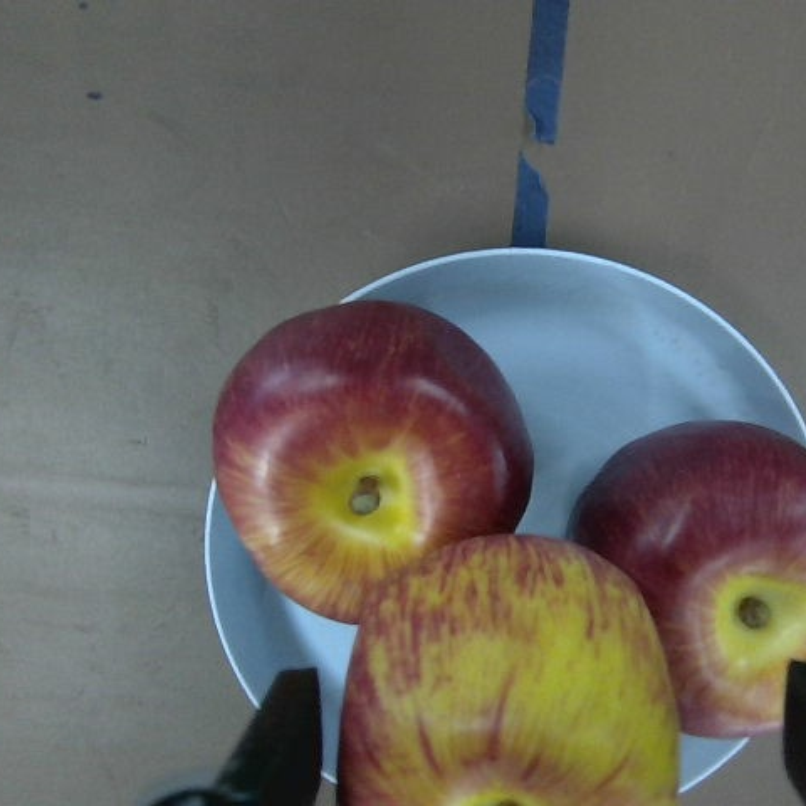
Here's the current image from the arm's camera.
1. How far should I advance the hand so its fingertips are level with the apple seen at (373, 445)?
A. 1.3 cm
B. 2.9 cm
A. 1.3 cm
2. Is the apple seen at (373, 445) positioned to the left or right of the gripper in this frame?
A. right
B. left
B. left
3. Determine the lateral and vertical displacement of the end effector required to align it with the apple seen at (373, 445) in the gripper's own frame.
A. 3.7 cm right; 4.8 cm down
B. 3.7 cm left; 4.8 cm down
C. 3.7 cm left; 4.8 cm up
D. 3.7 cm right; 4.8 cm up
C. 3.7 cm left; 4.8 cm up
